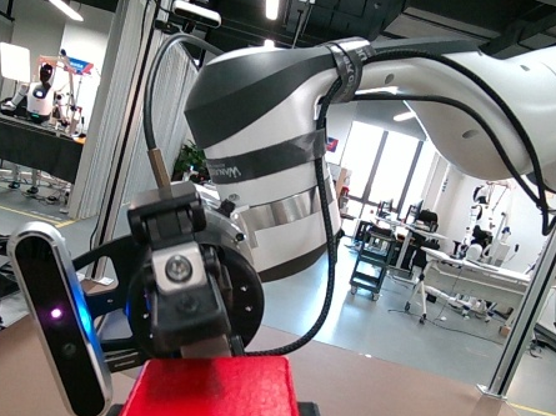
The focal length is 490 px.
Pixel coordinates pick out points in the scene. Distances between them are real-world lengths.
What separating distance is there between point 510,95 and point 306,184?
0.705 feet

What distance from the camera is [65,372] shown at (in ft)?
0.540

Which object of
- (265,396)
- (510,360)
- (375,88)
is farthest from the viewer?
(510,360)

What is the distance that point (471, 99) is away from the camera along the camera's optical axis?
448mm

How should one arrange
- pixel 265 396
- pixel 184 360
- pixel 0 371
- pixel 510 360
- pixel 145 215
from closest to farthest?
pixel 265 396 → pixel 184 360 → pixel 145 215 → pixel 0 371 → pixel 510 360

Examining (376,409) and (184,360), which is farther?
(376,409)

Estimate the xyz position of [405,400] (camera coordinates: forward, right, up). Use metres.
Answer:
(1.165, 0.309, -0.469)

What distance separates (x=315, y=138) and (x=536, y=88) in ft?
0.741

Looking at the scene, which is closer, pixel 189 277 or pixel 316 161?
pixel 189 277

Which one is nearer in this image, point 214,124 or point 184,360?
point 184,360

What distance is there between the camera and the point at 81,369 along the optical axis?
0.555 feet

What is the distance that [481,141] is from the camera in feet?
1.514

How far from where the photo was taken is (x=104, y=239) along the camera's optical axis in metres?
1.288

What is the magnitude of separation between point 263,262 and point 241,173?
0.232 feet

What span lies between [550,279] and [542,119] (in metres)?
1.097

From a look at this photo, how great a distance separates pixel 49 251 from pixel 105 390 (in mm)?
57

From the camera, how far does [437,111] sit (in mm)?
466

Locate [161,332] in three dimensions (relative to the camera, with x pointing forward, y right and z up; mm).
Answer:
(150, -37, -40)

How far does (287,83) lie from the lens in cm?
36.5

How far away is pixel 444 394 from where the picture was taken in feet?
4.226

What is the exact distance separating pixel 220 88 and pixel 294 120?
59 millimetres

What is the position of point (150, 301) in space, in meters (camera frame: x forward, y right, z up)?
(0.158, -0.043, -0.031)

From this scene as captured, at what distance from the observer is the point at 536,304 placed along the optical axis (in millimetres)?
1385
